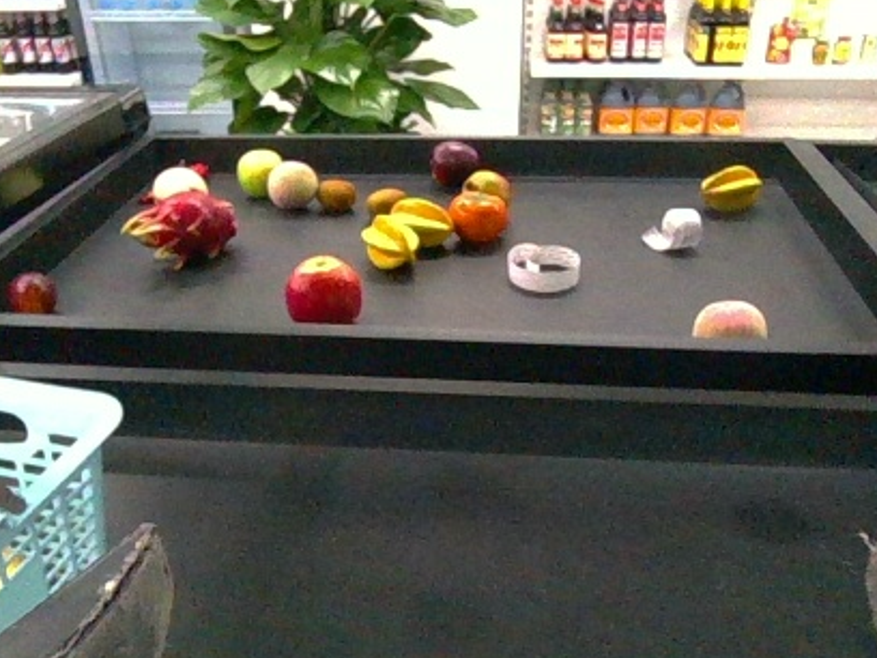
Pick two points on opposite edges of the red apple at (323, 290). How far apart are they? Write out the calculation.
Physical size ~ 9.1 cm
Opposite edges: (286, 290), (362, 290)
Apparent size = 362 - 286 = 76 px
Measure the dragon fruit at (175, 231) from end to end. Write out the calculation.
Physical size ~ 13.4 cm
Opposite edges: (143, 242), (233, 212)
Apparent size = sqrt((233 - 143)**2 + (242 - 212)**2) = 95 px
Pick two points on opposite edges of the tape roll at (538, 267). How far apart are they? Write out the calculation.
Physical size ~ 9.5 cm
Opposite edges: (508, 268), (579, 268)
Apparent size = 579 - 508 = 71 px
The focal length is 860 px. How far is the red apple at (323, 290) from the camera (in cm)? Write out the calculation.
Depth = focal length * physical size / apparent size = 860 * 9.1 / 76 = 103.0 cm
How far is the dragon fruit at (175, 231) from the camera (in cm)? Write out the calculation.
Depth = focal length * physical size / apparent size = 860 * 13.4 / 95 = 121.3 cm
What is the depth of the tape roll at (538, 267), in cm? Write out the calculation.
Depth = focal length * physical size / apparent size = 860 * 9.5 / 71 = 115.1 cm
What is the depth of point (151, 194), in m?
1.381
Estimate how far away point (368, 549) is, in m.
0.728
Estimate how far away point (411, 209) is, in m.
1.275
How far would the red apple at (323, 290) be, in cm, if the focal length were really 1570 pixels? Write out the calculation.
Depth = focal length * physical size / apparent size = 1570 * 9.1 / 76 = 188.0 cm
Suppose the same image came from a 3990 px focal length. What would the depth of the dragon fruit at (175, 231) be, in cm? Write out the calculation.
Depth = focal length * physical size / apparent size = 3990 * 13.4 / 95 = 562.8 cm
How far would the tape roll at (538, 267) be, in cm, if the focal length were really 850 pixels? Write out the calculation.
Depth = focal length * physical size / apparent size = 850 * 9.5 / 71 = 113.7 cm
